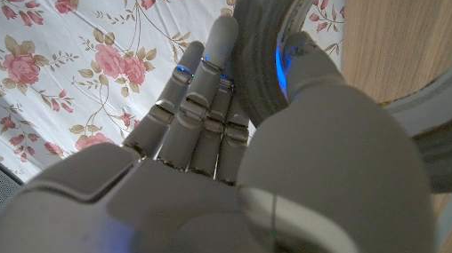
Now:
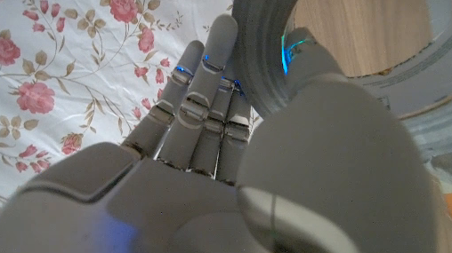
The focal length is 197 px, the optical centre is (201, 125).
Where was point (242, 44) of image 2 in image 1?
moved
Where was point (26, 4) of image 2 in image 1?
out of view
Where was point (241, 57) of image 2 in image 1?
moved
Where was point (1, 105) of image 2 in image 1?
out of view
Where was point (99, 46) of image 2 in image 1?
out of view
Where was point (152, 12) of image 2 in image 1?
out of view
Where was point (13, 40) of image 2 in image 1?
out of view
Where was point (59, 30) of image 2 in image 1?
out of view
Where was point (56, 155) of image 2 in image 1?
out of view
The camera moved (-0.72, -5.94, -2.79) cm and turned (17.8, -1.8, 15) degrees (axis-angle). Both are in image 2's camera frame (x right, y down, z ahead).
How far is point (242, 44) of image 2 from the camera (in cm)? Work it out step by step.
In image 1: it moved, so can't triangulate
Depth by eye ≈ 10.9 cm
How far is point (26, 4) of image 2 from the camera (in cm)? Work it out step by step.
In image 1: out of view, so can't triangulate
Depth by eye ≈ 31.3 cm
